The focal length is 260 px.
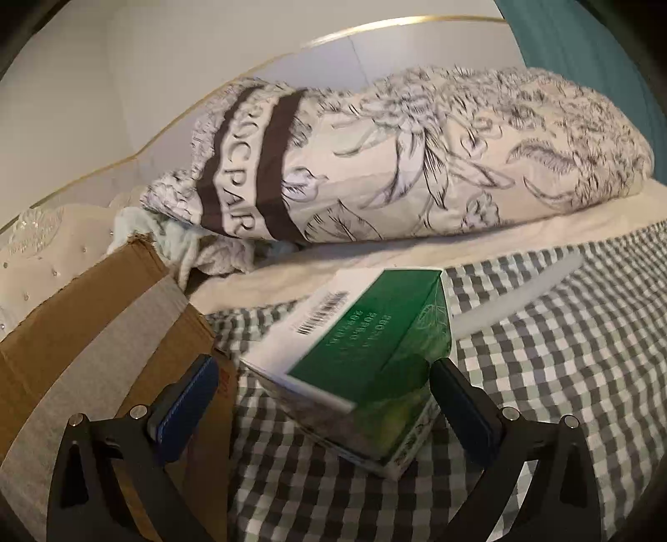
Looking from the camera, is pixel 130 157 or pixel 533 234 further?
pixel 130 157

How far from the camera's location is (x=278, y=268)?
1.322 feet

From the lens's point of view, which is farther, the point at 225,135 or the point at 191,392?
the point at 225,135

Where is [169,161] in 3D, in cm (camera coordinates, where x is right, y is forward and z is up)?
(-85.9, 111.6, 69.3)

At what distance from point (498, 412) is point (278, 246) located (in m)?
0.43

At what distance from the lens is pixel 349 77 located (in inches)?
29.72

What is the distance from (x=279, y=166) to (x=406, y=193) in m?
0.15

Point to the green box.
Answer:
(367, 355)

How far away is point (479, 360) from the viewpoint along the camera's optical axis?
0.489 feet

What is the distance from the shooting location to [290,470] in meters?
0.14

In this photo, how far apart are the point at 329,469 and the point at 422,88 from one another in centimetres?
44.7

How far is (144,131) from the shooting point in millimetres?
1023

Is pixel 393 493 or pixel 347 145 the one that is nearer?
pixel 393 493

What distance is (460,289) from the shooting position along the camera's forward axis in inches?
8.19

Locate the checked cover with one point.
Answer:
(562, 375)

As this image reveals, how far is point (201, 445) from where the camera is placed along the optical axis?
129 mm

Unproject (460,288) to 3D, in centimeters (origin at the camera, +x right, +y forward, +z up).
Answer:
(12.3, 20.9, -0.2)

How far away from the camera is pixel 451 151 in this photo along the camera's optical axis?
230mm

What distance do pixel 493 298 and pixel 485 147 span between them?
17.8cm
